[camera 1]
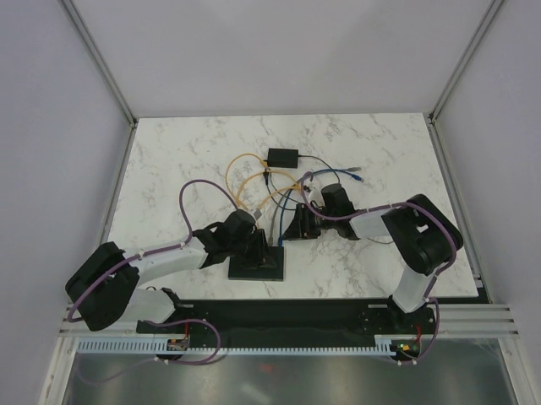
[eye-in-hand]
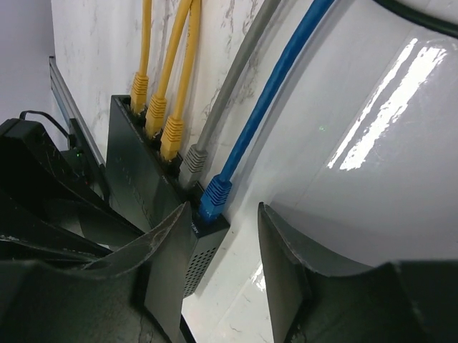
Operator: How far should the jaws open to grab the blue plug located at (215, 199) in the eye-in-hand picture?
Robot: I'd estimate 1.4 centimeters.
